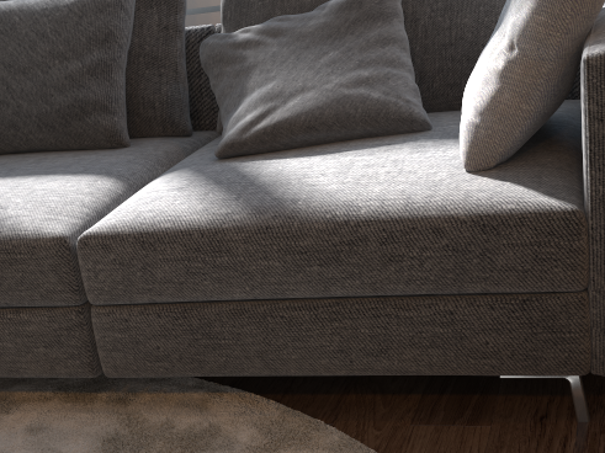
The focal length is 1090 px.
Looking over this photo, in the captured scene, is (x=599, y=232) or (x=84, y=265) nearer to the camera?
(x=599, y=232)

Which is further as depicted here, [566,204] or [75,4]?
[75,4]

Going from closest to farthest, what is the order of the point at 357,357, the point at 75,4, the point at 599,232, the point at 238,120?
the point at 599,232, the point at 357,357, the point at 238,120, the point at 75,4

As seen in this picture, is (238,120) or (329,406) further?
(238,120)

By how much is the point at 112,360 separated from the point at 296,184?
0.50 meters

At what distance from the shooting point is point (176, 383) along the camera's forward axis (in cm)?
233

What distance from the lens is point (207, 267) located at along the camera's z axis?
6.65ft

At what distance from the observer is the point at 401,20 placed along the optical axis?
2.57m

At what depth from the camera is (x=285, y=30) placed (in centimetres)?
260

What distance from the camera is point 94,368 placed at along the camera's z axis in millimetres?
2183

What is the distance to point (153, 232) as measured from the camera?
206cm

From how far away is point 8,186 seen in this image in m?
2.44

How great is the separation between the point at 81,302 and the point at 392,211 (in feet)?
2.14

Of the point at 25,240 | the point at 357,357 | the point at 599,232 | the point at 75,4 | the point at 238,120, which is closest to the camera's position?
the point at 599,232

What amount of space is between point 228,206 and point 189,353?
11.6 inches

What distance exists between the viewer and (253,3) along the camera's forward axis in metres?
2.76

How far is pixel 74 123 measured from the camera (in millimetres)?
2718

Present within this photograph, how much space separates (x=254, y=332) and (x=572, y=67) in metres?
0.75

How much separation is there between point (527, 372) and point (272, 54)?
40.0 inches

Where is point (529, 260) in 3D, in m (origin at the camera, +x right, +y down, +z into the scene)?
(0.38, 0.06, 1.87)

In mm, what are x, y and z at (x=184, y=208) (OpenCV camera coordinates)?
(-228, -34, 2108)

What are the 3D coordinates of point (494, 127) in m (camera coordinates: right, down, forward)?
(0.35, -0.18, 2.02)

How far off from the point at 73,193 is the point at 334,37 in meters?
0.70
